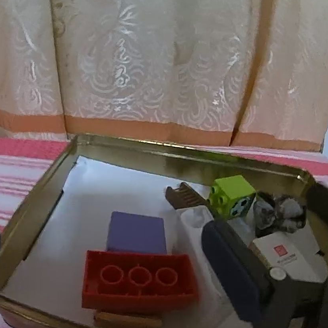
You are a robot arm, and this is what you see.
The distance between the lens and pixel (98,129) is 0.349 m.
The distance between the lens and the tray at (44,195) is 0.183 m.
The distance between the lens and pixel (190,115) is 0.373 m.
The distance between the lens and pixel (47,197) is 0.193 m.
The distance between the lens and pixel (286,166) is 0.277 m.
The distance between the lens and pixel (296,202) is 0.198 m.
